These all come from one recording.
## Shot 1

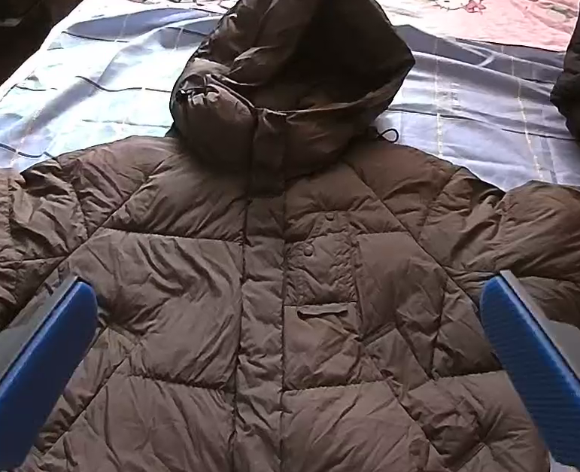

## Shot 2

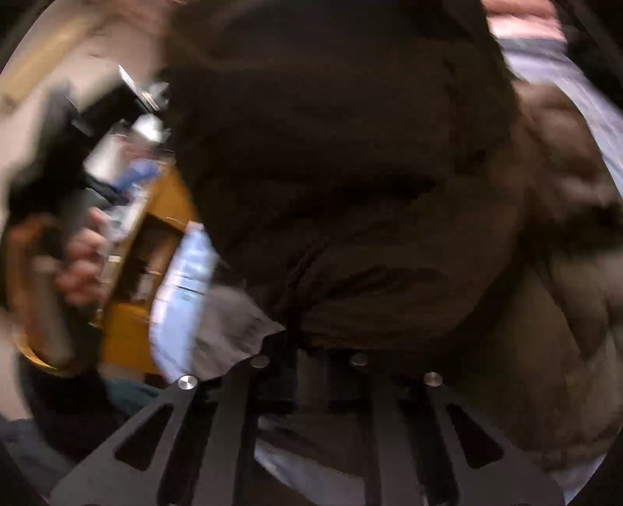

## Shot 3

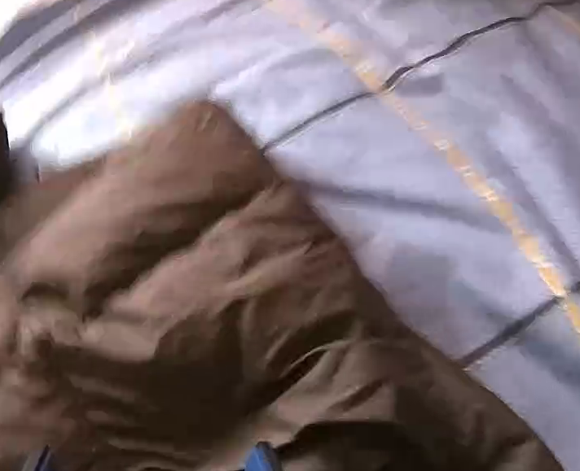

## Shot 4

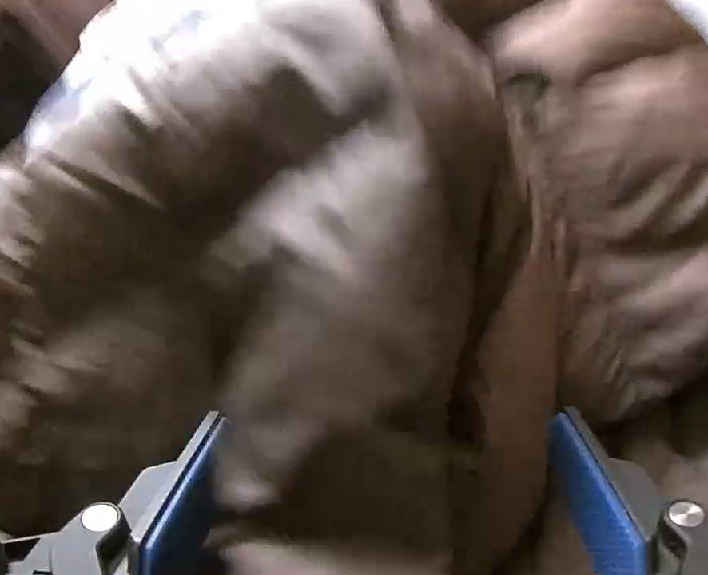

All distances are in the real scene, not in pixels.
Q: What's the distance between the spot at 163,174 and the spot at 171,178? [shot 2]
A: 6.1 cm
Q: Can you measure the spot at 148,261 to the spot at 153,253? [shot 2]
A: 5.8 cm
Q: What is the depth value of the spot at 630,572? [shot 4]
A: 6.1 cm
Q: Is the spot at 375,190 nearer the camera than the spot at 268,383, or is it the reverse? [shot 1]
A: The spot at 268,383
